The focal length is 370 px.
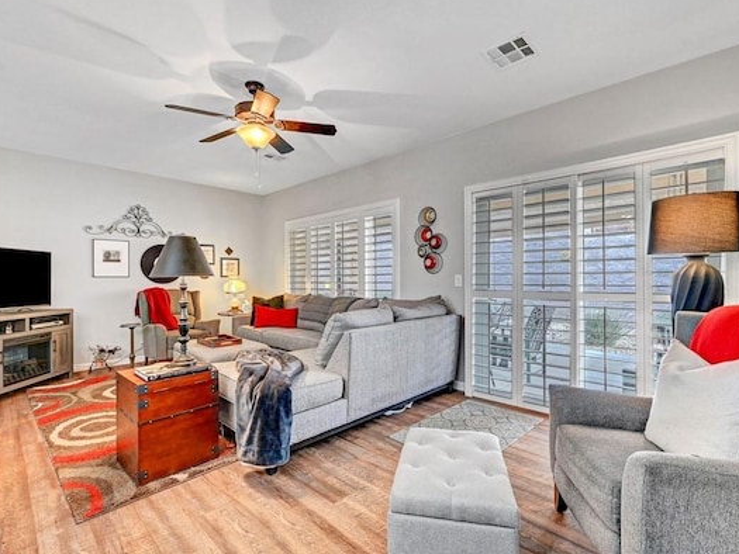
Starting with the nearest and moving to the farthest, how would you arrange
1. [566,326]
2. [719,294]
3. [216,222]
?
[719,294], [566,326], [216,222]

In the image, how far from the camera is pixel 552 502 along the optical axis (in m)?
1.97

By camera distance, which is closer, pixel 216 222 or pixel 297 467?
pixel 297 467

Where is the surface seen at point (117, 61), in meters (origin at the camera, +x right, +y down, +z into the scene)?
(-1.76, -1.51, 2.61)

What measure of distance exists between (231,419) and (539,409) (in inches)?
103

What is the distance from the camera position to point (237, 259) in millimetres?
6522

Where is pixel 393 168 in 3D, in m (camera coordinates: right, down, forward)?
(0.30, -1.37, 4.65)

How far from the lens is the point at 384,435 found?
2843mm

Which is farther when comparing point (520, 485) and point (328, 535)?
point (520, 485)

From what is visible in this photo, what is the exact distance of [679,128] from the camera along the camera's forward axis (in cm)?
266

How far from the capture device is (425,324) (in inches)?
136

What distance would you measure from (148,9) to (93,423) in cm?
307

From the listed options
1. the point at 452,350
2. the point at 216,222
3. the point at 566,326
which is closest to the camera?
the point at 566,326

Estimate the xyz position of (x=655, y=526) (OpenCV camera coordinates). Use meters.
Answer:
(0.84, 0.74, 1.08)

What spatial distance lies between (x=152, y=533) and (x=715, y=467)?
225 cm

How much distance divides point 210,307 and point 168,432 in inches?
165

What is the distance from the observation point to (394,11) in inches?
83.5

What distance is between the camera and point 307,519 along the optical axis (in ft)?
6.05

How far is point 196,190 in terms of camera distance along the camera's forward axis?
5.99 m

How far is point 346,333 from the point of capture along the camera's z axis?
275cm

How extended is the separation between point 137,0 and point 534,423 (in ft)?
12.9

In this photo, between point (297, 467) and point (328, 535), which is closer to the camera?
point (328, 535)

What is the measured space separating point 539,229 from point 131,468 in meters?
3.53
